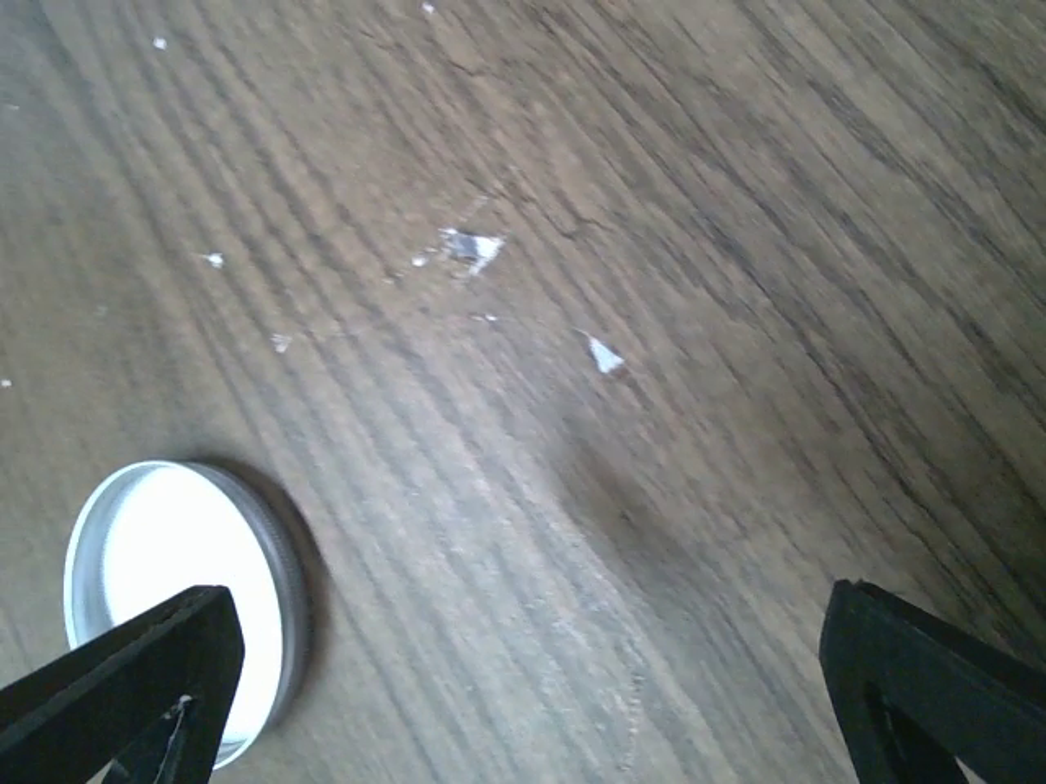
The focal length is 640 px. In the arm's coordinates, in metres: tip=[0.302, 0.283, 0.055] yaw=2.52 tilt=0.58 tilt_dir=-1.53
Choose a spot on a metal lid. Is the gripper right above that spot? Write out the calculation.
Metal lid: at (165, 526)
Spot straight below the gripper: (605, 556)
Offset right in the picture ≈ -0.135 m
Offset up in the picture ≈ -0.006 m, ignoring height (the point only appears above the landing spot because of the viewpoint)
Picture right, in the arm's axes = (cos(yaw), sin(yaw)) = (cos(2.52), sin(2.52)) = (-0.813, 0.582)
Picture up, in the arm's axes = (-sin(yaw), cos(yaw)) = (-0.582, -0.813)
Move = offset right · picture right + offset up · picture up = -0.135 · (-0.813, 0.582) + (-0.006) · (-0.582, -0.813) = (0.113, -0.074) m
Target = tip + move = (0.302, 0.283) + (0.113, -0.074) = (0.415, 0.209) m
Distance to move = √(0.113² + (-0.074)²) = 0.135 m
Lined up (within 0.02 m)? 0.135 ≥ 0.02, so no
